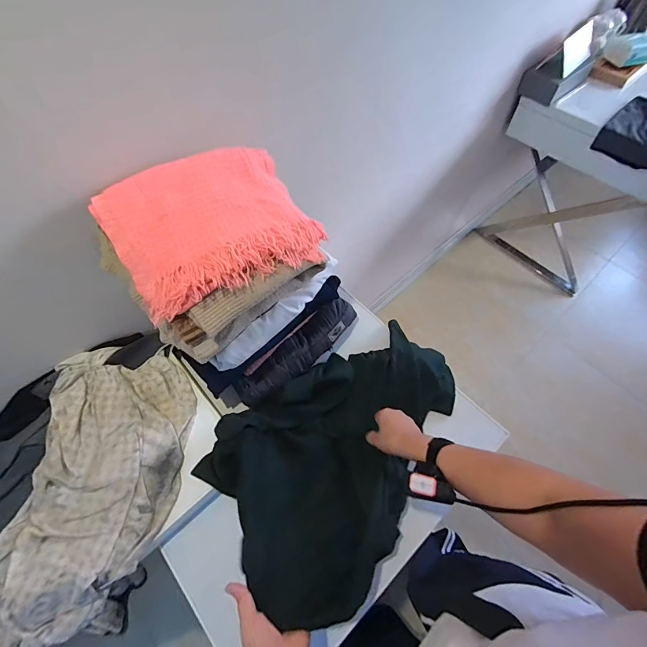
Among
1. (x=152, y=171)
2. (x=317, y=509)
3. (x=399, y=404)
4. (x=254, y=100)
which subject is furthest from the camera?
(x=254, y=100)

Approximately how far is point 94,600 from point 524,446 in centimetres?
132.5

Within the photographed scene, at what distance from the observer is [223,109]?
1.53 m

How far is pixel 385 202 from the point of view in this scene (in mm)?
1800

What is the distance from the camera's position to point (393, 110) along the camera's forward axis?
154.9cm

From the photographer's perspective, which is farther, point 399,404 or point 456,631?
point 399,404

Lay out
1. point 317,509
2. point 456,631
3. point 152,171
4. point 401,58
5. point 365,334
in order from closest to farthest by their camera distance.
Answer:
point 456,631, point 152,171, point 317,509, point 365,334, point 401,58

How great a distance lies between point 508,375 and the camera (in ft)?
4.74

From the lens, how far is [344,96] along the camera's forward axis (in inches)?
62.29

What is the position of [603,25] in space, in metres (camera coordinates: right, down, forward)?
(0.944, -1.005, 1.144)

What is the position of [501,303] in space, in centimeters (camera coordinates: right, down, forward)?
(81.7, -9.4, 162.0)

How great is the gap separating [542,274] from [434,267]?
504 mm

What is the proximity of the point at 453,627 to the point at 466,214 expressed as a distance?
5.478 ft

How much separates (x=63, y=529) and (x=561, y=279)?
6.294 feet

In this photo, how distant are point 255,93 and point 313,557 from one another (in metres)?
1.74

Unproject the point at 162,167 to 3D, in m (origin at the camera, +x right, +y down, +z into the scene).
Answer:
(-0.225, -0.218, 0.494)

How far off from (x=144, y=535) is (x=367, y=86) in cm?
175.7

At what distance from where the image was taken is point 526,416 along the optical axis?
4.571 feet

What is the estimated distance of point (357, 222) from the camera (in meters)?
1.85

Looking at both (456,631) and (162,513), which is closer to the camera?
(456,631)

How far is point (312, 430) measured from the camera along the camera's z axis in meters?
0.68

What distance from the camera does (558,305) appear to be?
5.405ft

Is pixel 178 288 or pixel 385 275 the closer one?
pixel 178 288
